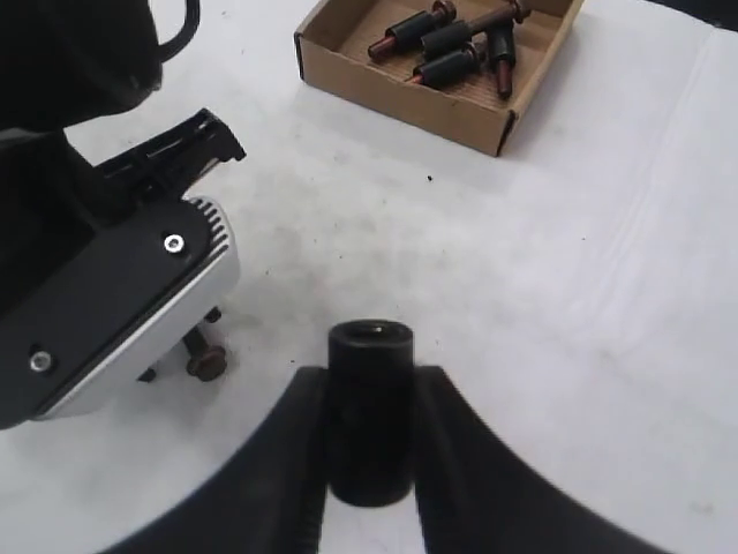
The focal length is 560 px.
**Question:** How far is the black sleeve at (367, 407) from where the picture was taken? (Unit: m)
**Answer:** 0.107 m

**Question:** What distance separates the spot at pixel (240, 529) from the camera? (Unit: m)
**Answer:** 0.064 m

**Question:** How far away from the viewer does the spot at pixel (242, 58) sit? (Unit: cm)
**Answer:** 40.7 cm

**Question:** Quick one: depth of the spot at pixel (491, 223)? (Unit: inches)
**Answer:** 13.6 in

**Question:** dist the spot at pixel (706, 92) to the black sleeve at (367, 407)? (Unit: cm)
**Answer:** 40.3 cm

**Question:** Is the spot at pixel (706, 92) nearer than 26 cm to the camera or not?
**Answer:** No

